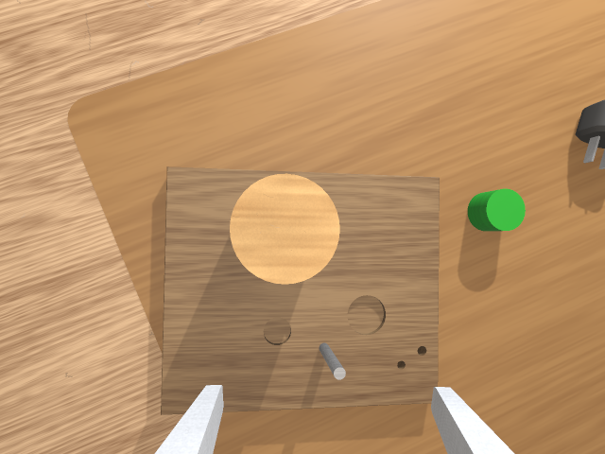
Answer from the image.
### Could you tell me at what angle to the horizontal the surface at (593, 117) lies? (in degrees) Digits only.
87

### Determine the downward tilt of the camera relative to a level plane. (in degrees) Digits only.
83

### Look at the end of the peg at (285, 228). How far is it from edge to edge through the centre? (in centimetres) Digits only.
5

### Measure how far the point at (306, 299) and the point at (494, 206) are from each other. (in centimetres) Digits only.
13

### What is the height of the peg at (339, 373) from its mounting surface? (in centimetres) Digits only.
4

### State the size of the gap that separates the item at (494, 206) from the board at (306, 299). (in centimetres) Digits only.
3

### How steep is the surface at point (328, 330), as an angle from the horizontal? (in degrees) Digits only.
0

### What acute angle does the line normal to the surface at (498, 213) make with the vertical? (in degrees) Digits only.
0

